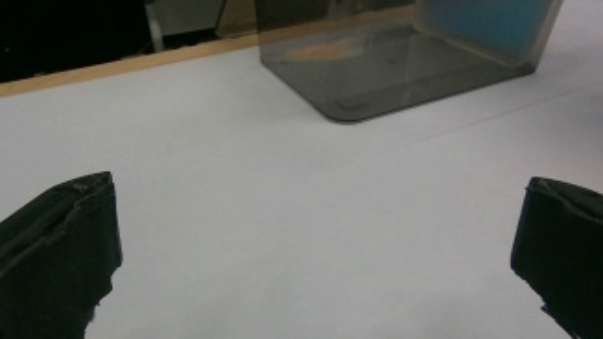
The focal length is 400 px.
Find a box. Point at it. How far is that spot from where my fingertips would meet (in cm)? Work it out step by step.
Where the fingertips would meet: pixel (315, 198), depth ≈ 11.2 cm
Box: pixel (397, 30), depth ≈ 27.1 cm
Forward = object depth − fingertip depth = 27.1 − 11.2 = 15.9 cm
Right of the fingertips ≈ 7.1 cm
Down from the fingertips ≈ -10.5 cm
Distance = √(forward² + right² + down²) = √(15.9² + 7.1² + (-10.5)²) = 20.3 cm
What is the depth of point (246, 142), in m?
0.29
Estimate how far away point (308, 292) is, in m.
0.18
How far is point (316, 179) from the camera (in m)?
0.25
